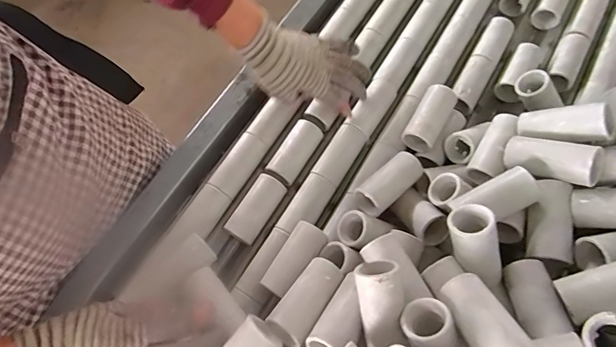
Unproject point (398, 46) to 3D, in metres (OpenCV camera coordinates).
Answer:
(0.131, -0.183, 0.568)

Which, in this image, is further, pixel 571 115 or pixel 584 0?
pixel 584 0

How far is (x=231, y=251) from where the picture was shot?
495 mm

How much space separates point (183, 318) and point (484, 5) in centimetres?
59.6

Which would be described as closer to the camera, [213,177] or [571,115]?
[571,115]

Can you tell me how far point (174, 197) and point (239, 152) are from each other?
102 millimetres

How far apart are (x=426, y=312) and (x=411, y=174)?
6.68 inches

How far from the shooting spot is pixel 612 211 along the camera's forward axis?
376 mm

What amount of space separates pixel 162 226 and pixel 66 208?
16.8 cm

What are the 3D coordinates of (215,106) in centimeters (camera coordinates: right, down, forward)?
(-11.9, -8.7, 51.1)

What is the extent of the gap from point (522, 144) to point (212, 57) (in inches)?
46.59

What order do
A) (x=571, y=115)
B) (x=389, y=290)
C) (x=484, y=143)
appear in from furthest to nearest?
(x=484, y=143) → (x=571, y=115) → (x=389, y=290)

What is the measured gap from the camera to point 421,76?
1.806 feet

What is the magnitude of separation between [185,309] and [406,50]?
0.442 meters

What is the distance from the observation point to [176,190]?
0.508 meters

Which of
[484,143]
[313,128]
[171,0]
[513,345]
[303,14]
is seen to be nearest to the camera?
[513,345]

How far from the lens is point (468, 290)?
32.3cm

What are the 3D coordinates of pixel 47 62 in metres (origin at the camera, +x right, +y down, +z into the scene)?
(-0.238, -0.102, 0.362)

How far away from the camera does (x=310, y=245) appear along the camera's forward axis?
43.2cm

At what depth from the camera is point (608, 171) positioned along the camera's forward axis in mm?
404

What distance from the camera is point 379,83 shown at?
21.40 inches

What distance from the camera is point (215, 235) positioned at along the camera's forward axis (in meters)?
0.493
